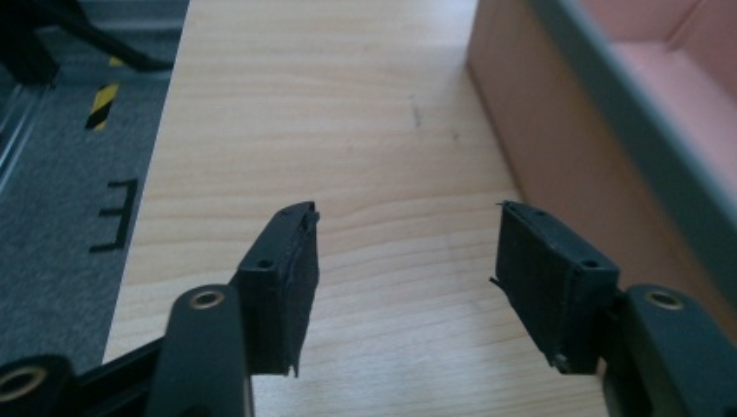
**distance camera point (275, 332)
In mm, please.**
72 millimeters

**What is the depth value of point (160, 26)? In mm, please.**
1440 millimeters

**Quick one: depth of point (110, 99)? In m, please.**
1.265 meters

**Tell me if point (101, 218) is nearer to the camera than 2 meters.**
yes

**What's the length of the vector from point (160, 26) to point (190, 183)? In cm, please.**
158.9 centimeters

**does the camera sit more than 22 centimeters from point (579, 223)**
no

